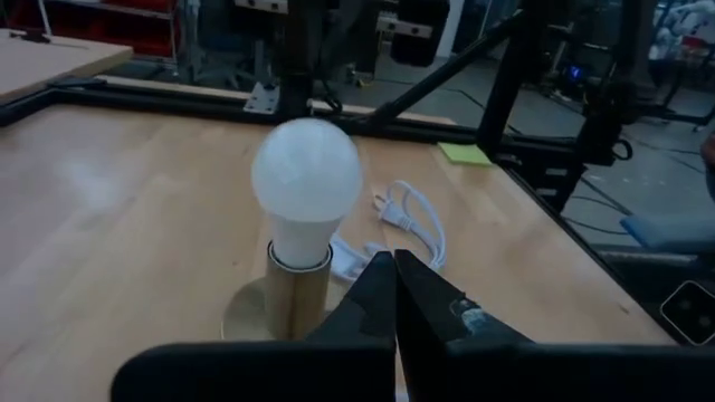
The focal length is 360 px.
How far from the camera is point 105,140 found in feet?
1.534

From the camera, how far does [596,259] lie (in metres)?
0.424

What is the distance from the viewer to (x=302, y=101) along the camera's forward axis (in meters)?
0.604

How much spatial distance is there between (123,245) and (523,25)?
24.71 inches

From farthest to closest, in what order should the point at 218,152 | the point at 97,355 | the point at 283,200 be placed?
the point at 218,152, the point at 97,355, the point at 283,200

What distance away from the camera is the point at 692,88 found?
417.6 centimetres

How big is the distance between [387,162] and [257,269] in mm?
313

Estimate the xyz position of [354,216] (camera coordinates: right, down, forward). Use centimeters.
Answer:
(-0.6, 1.4, 41.9)

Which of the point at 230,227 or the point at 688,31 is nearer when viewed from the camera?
the point at 230,227

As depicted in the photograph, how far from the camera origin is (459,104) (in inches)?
137.49

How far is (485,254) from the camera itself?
1.310 feet

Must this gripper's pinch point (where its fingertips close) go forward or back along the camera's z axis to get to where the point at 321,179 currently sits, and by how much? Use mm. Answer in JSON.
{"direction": "forward", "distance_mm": 68}

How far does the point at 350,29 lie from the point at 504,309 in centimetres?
28.0

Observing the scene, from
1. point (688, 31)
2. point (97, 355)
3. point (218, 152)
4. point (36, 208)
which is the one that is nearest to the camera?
point (97, 355)

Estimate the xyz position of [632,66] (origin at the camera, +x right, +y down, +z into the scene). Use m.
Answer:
(0.474, -0.239, 0.622)

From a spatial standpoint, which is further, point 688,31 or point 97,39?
point 688,31

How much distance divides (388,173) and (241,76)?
303.0 cm

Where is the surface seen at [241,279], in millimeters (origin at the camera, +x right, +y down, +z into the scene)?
(-99, 63, 301)

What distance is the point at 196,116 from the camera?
59.1 centimetres

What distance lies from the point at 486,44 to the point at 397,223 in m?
0.375

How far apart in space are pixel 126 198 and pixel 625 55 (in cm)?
78.8

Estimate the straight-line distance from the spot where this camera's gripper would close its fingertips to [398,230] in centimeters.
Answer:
30.2

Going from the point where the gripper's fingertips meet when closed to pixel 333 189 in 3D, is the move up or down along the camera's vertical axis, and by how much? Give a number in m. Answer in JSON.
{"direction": "up", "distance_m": 0.026}

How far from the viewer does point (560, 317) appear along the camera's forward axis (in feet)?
1.077

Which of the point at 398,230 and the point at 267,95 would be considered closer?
the point at 398,230

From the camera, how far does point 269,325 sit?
10.05 inches

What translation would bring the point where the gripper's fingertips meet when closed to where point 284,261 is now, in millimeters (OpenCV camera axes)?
(-56, 16, 111)
